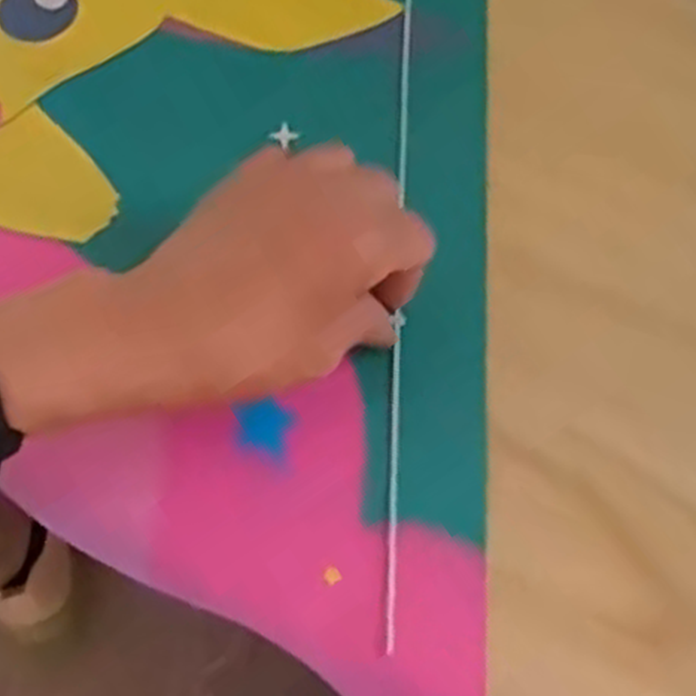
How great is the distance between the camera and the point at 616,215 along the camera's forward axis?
1.560 feet

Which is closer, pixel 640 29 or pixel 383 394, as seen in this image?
pixel 383 394

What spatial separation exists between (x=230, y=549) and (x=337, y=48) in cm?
23.9

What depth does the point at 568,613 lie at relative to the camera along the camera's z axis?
0.43 m

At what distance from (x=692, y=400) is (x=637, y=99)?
0.14 meters

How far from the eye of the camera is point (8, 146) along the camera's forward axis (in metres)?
0.48

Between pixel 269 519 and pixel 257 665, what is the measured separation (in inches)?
19.63

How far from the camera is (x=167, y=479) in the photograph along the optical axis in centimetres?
42.9

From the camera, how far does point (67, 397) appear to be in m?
0.34

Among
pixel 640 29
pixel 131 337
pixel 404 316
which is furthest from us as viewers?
pixel 640 29

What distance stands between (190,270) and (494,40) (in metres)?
0.23

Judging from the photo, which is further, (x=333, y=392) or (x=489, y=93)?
(x=489, y=93)

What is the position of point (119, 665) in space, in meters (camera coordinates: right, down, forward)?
(-0.203, 0.282, 0.928)

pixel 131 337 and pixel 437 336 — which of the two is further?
pixel 437 336

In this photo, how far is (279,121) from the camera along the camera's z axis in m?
0.48

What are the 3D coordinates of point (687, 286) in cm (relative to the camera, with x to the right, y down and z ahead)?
(14.7, -2.6, 46.4)

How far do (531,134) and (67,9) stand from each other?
0.739ft

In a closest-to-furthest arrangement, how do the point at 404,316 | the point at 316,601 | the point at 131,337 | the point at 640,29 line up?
the point at 131,337 → the point at 316,601 → the point at 404,316 → the point at 640,29

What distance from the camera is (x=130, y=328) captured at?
0.35m

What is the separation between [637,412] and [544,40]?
7.14 inches

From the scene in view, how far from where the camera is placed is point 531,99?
0.49m

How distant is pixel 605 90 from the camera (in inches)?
19.55

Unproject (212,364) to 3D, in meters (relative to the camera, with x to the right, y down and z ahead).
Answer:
(-0.046, 0.006, 0.357)
